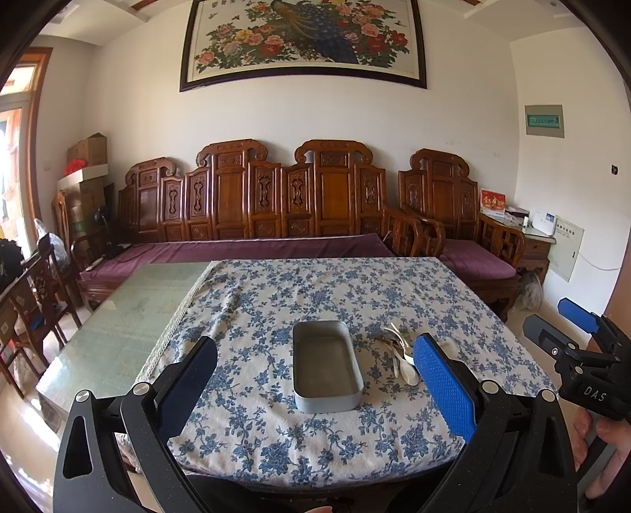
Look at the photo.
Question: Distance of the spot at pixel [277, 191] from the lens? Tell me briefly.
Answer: Somewhere near 1.54 m.

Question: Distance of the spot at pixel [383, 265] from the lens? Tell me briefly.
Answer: Somewhere near 0.94 m.

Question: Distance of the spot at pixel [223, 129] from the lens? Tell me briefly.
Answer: Somewhere near 1.42 m.

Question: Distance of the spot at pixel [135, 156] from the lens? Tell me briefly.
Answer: Somewhere near 1.42 m.

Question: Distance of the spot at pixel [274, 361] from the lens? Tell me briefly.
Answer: Somewhere near 0.50 m.

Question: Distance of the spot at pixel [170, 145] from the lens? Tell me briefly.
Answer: Somewhere near 1.43 m.

